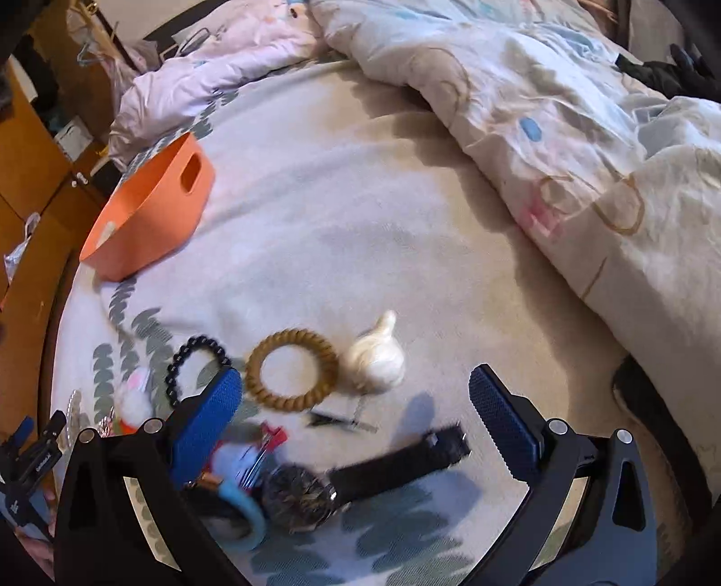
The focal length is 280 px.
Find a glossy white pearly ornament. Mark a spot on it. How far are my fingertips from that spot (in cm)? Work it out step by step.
Where the fingertips would meet: pixel (358, 366), depth ~ 12.9 cm
Glossy white pearly ornament: pixel (374, 363), depth ~ 12.6 cm
Ahead = object depth - fingertip depth = 12.6 - 12.9 = -0.3 cm
Right of the fingertips ~ 0.7 cm
Down from the fingertips ~ -0.3 cm
Straight-line distance = sqrt(ahead**2 + right**2 + down**2) = sqrt((-0.3)**2 + 0.7**2 + (-0.3)**2) = 0.8 cm
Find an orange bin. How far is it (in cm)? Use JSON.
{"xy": [153, 212], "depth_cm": 19.5}
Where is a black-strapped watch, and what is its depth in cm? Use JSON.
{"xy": [298, 499], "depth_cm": 10.6}
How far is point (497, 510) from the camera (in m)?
0.093
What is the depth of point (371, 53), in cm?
31.9
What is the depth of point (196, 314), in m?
0.182
